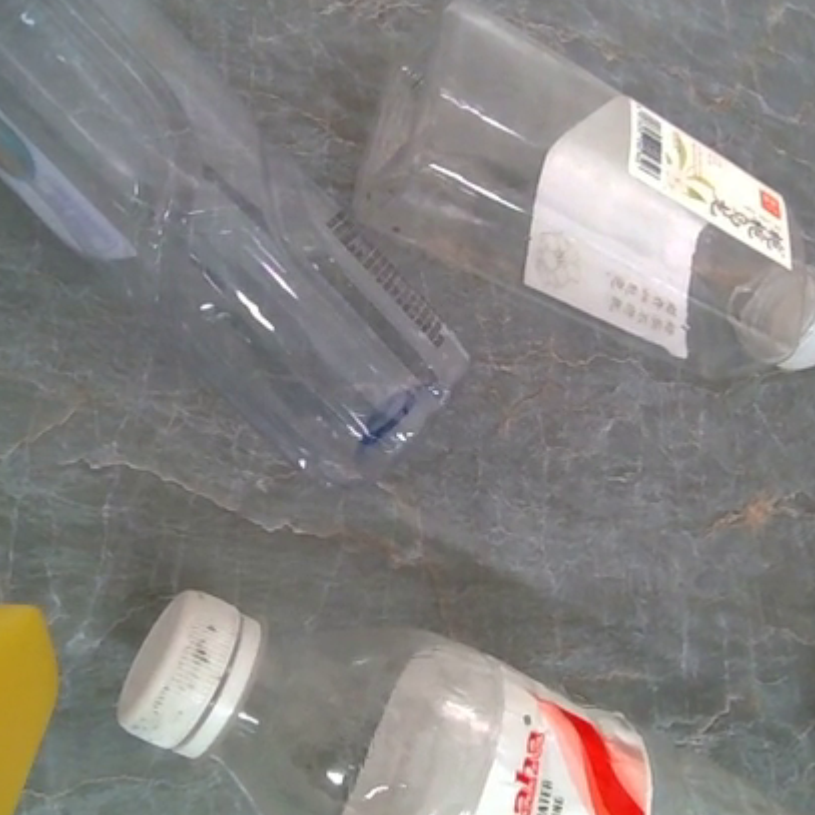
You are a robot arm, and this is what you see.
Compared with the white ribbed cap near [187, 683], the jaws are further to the right in the image.
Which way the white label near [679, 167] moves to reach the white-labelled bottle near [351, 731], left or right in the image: left.
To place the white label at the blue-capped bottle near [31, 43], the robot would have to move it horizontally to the left in the image.
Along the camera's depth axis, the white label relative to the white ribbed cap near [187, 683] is farther.
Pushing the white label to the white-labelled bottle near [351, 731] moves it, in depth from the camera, closer
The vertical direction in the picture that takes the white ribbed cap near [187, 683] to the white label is up.
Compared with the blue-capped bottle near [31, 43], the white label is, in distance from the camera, farther.
